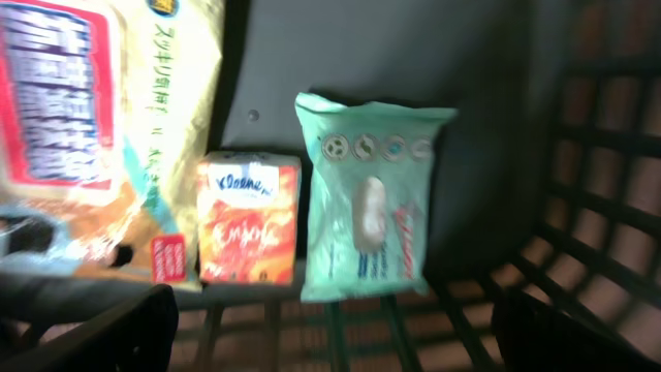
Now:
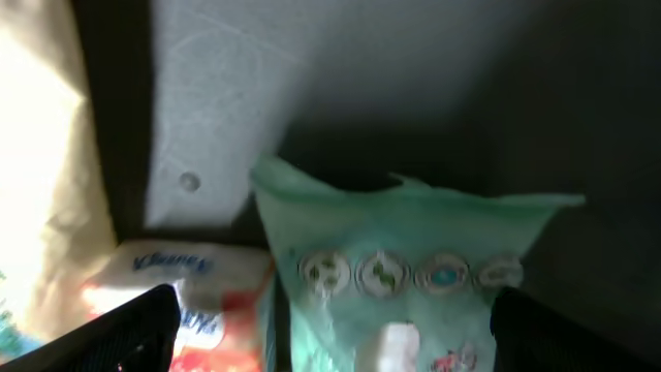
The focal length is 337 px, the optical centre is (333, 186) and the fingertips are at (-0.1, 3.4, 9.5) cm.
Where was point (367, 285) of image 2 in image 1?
[357, 153]
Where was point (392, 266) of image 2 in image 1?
[369, 141]
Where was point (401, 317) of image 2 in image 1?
[370, 173]
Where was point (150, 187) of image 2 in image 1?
[228, 120]
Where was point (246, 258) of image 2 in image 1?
[285, 157]
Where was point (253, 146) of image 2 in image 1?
[290, 95]
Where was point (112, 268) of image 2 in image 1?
[212, 157]
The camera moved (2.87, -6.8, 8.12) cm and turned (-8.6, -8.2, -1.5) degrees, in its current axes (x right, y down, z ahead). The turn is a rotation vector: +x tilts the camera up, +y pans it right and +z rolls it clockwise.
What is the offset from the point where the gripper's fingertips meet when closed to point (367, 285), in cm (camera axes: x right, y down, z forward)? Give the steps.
Match in image 1: (357, 153)
Lens distortion: small
Corrected for the turn = (357, 153) rotated by (8.6, 8.2, 1.5) degrees = (409, 101)
Disparity in y = 101 - 285 = -184 px
Pixels from centre = 101 - 186 = -85 px
Depth = (focal length · move down - pixels from centre · move ahead) / disparity = (337 · (-6.8) - (-85) · 8.12) / (-184) = (-2291.6 - (-690.2)) / (-184) = -1601.4 / (-184) = 8.7 cm
Right of the camera = (x - centre x) · depth / focal length = (367 - 333) · 8.7 / 337 = 0.9 cm
Down from the camera = (y - centre y) · depth / focal length = (285 - 186) · 8.7 / 337 = 2.6 cm
From the fingertips = (right, down, depth) - fingertips = (0.9, 2.6, 8.7) - (-0.1, 3.4, 9.5) = (1.0, -0.8, -0.8) cm
If I closed now, would that point be between the fingertips? maybe
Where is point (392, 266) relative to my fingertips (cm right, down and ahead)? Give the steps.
Match in image 1: (369, 141)
Lens distortion: small
Corrected for the turn = (369, 141) rotated by (8.6, 8.2, 1.5) degrees = (423, 88)
Disparity in y = 88 - 266 = -178 px
Pixels from centre = 88 - 186 = -98 px
Depth = (focal length · move down - pixels from centre · move ahead) / disparity = (337 · (-6.8) - (-98) · 8.12) / (-178) = (-2291.6 - (-795.76)) / (-178) = -1495.84 / (-178) = 8.4 cm
Right of the camera = (x - centre x) · depth / focal length = (392 - 333) · 8.4 / 337 = 1.5 cm
Down from the camera = (y - centre y) · depth / focal length = (266 - 186) · 8.4 / 337 = 2.0 cm
From the fingertips = (right, down, depth) - fingertips = (1.5, 2.0, 8.4) - (-0.1, 3.4, 9.5) = (1.6, -1.4, -1.1) cm
If I closed now, would that point be between the fingertips? maybe
